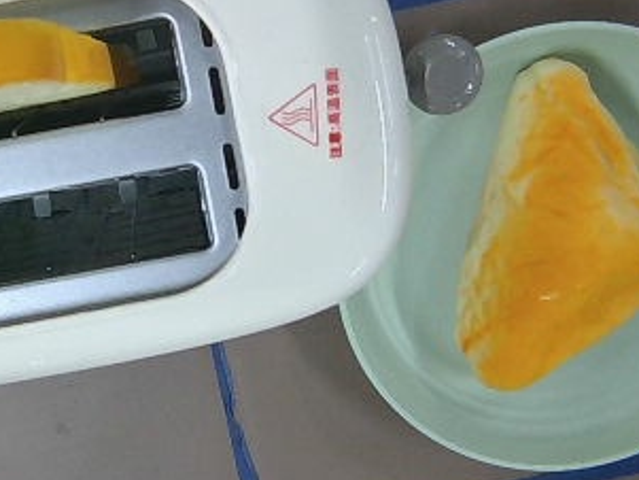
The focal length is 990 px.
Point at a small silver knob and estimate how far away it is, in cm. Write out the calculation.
Location: (444, 75)
Endpoints: (443, 37), (443, 113)
Span in pixels = 113 - 37 = 76 px
Real span: about 2.3 cm
Depth = focal length * real span / span in pixels = 990 * 2.3 / 76 = 30.0 cm
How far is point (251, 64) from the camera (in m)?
0.270
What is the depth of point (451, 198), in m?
0.441
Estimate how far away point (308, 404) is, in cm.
46.3
